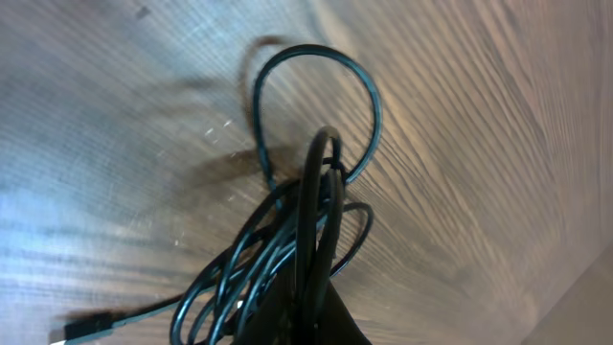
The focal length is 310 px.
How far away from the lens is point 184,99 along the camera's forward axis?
0.155 m

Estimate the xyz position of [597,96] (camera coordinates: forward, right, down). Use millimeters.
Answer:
(365, 343, -91)

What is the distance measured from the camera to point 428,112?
24.2cm

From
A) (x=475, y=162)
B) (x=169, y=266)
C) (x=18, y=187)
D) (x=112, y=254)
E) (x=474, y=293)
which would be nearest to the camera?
(x=18, y=187)

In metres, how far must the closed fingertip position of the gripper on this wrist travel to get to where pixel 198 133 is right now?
0.106

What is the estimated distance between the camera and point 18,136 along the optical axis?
0.131m

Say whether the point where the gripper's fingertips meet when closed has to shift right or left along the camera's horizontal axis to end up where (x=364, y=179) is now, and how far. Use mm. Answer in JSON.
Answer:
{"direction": "right", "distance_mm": 45}

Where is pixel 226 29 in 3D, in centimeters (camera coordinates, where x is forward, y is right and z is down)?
(15.1, -3.9, -7.0)

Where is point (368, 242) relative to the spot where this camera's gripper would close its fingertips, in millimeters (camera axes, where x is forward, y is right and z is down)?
(182, 55, 29)

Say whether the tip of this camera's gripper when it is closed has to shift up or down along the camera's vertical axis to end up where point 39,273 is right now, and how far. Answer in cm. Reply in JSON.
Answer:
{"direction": "down", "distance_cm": 1.8}

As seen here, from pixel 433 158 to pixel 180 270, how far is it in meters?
0.217

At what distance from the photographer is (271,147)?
190 millimetres

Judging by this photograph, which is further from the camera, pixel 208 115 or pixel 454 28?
pixel 454 28

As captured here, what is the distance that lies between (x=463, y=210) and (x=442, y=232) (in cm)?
3.2

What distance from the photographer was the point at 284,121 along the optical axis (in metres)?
0.187

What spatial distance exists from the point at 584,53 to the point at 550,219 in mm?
263

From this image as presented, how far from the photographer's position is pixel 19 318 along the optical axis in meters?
0.165

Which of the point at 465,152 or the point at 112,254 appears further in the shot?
the point at 465,152

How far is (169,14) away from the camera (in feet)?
0.451

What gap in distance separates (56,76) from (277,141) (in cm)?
10.8

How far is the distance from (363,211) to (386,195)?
0.024 m

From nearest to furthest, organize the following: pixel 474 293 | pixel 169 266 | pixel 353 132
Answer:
pixel 169 266 → pixel 353 132 → pixel 474 293

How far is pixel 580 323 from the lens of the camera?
2.241 ft

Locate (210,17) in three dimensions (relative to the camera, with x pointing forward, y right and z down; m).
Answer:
(0.145, -0.046, -0.073)

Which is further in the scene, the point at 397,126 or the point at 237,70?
the point at 397,126

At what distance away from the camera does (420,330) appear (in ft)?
1.367
